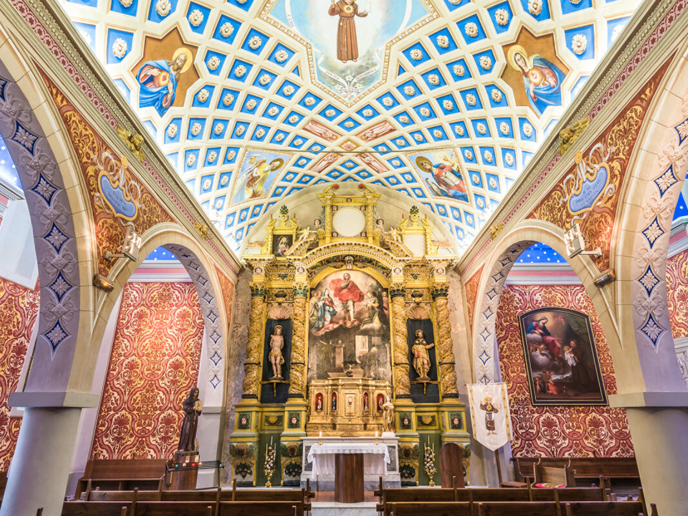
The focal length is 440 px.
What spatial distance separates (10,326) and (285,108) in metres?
8.18

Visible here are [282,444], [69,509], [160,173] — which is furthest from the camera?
[282,444]

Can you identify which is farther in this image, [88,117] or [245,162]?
[245,162]

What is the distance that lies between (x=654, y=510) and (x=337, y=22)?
30.7 ft

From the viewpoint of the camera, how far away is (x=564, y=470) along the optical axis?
8.71 meters

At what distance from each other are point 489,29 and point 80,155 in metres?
7.48

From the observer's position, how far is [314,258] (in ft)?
47.7

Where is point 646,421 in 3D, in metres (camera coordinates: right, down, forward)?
(4.08, 2.20, 5.81)

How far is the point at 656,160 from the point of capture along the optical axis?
594 cm

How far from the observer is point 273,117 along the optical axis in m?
11.5

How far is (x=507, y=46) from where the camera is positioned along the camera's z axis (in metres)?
8.32

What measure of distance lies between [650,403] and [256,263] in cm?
1135

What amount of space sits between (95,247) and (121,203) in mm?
1169

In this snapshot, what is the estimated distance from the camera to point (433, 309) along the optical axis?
1424 cm

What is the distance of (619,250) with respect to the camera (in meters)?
6.32

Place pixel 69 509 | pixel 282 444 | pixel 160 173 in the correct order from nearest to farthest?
pixel 69 509, pixel 160 173, pixel 282 444

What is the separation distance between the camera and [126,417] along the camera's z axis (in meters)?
13.2

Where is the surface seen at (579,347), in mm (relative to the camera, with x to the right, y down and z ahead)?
(7594, 2871, 13881)

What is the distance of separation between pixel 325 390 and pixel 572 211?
8482 millimetres

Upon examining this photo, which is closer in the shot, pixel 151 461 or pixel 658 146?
pixel 658 146

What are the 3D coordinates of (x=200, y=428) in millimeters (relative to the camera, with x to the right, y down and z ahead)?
(-4125, 4921, 12630)

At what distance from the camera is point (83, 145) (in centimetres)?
654
